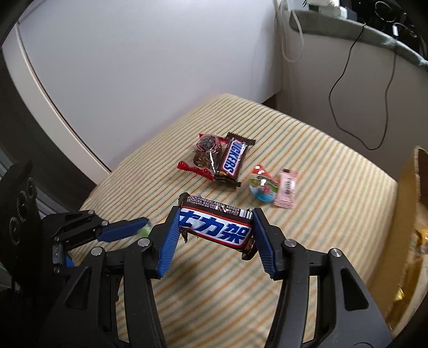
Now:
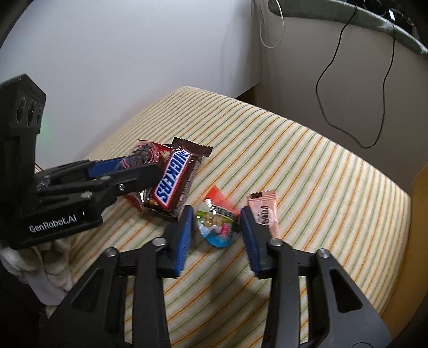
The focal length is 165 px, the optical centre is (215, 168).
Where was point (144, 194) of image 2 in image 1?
[214, 168]
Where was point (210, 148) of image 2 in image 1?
[254, 141]
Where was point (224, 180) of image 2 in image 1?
[266, 162]
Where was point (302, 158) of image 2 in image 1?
[315, 150]
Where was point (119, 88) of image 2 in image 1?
[171, 91]
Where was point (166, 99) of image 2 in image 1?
[212, 104]
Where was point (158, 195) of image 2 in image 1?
[226, 168]
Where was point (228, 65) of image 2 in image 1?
[256, 76]
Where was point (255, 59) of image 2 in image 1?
[278, 70]
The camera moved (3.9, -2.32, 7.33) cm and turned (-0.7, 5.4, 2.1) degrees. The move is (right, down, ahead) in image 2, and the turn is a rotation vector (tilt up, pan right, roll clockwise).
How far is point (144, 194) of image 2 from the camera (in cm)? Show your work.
In image 1: (214, 168)
Lens distortion: too large to triangulate
Depth by eye ≈ 12.3 cm
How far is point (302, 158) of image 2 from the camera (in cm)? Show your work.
In image 1: (315, 150)
Lens distortion: too large to triangulate
Depth by eye ≈ 13.8 cm
